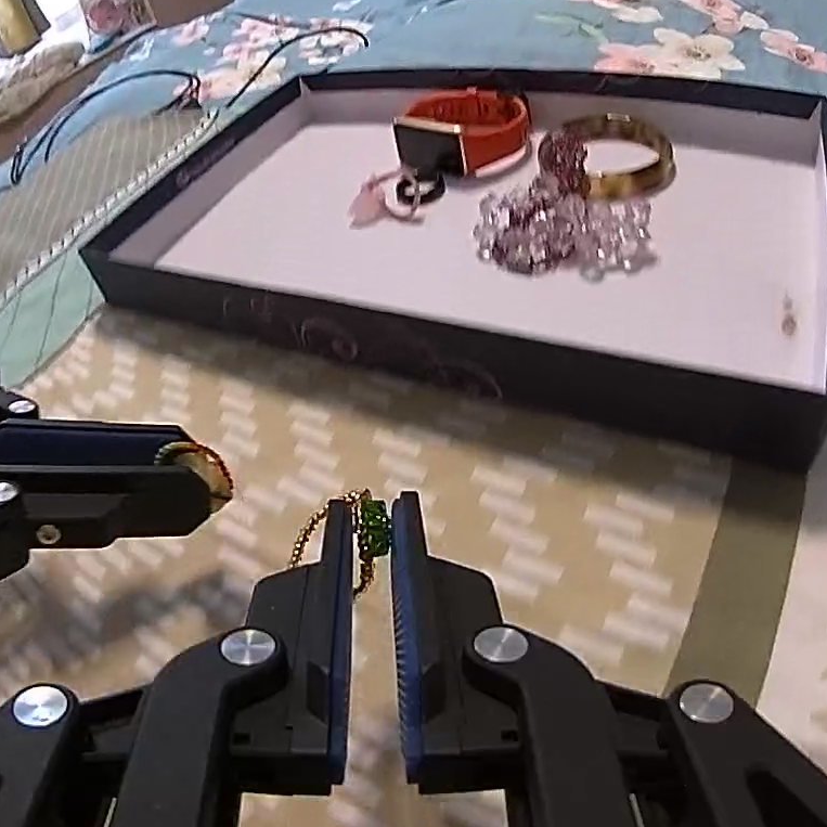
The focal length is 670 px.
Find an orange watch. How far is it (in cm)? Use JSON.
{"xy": [455, 131], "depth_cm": 28.4}
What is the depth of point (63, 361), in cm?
28.1
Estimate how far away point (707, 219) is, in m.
0.237
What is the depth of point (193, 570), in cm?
18.5
